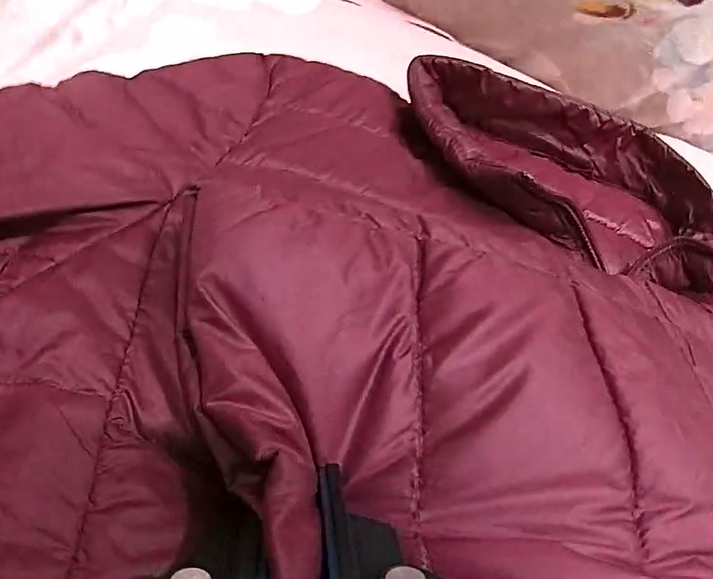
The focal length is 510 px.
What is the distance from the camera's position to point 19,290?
128mm

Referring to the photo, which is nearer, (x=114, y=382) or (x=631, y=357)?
(x=114, y=382)

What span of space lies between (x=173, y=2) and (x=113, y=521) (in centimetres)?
38.7

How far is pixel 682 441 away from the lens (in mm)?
161

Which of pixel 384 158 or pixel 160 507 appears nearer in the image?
pixel 160 507

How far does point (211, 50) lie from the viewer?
31.5 centimetres

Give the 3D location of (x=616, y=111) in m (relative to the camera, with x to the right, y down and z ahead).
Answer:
(0.298, -0.208, 0.500)

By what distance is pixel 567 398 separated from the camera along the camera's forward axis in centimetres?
15.1

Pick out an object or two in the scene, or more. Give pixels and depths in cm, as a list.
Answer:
- maroon quilted jacket (545, 377): 15.3 cm

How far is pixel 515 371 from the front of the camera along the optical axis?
0.150 meters

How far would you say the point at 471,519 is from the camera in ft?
0.396

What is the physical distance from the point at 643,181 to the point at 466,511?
290 millimetres

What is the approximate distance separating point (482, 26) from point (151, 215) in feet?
1.421

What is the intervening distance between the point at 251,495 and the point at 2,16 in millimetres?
355

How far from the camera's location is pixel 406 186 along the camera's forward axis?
21.9 centimetres

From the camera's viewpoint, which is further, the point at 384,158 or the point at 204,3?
the point at 204,3

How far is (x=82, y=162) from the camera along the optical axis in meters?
0.162

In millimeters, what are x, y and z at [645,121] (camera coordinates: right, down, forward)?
(339, -203, 500)
